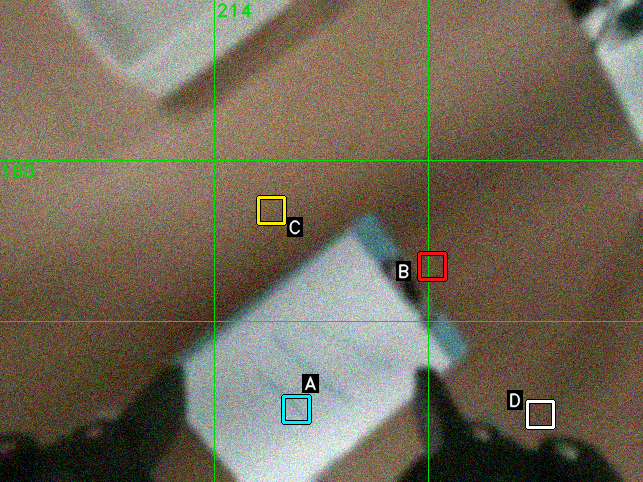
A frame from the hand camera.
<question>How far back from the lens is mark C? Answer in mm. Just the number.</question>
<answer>468</answer>
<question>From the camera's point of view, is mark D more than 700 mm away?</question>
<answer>No.</answer>
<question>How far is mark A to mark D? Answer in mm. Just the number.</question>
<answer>320</answer>
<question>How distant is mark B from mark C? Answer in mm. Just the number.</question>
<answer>211</answer>
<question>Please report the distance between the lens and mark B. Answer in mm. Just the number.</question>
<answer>489</answer>
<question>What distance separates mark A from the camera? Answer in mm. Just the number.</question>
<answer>477</answer>
